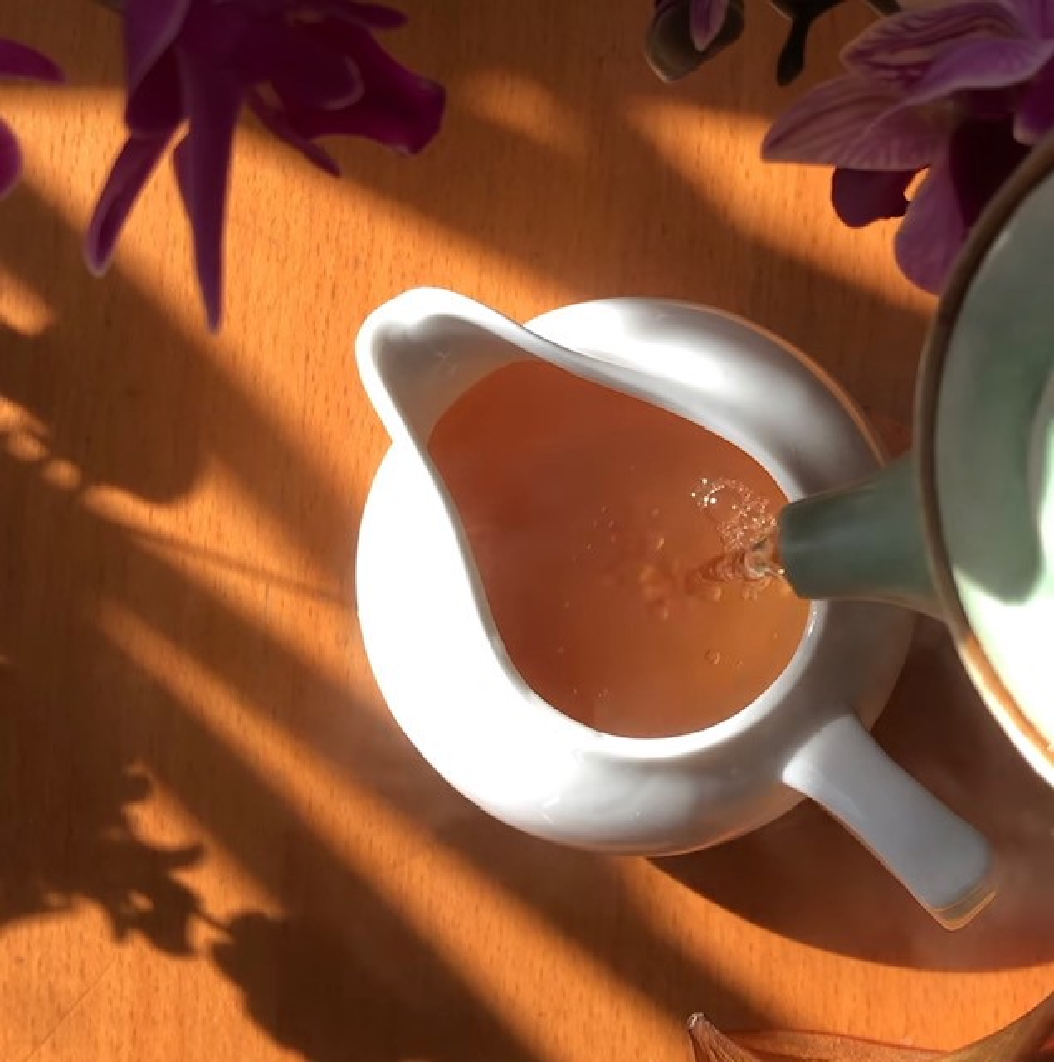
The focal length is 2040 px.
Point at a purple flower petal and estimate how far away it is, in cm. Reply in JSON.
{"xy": [206, 166], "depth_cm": 24.8}
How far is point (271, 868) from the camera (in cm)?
40.3
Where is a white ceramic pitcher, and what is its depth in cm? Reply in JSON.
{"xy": [566, 752], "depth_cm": 33.5}
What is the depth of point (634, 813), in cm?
34.1
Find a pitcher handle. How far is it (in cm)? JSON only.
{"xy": [897, 820], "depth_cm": 31.3}
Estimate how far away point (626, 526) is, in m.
0.40
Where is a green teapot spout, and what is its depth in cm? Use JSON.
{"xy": [860, 543], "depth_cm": 27.9}
